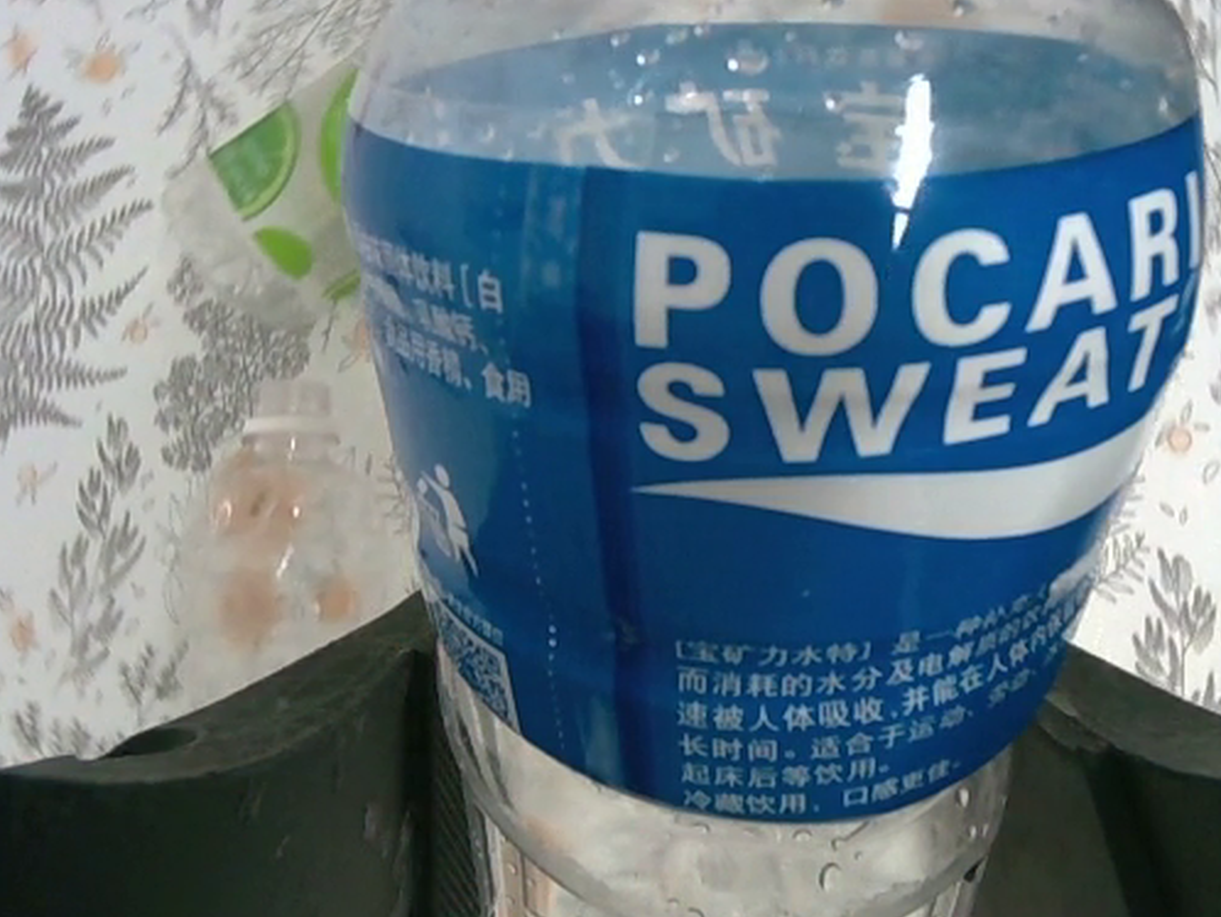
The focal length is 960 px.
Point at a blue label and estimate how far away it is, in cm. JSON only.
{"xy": [771, 454], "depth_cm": 5.2}
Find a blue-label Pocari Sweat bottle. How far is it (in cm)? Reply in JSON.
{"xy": [775, 185], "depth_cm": 4.7}
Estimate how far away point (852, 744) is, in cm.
6.2
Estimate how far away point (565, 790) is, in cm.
7.3
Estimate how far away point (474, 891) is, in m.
0.116
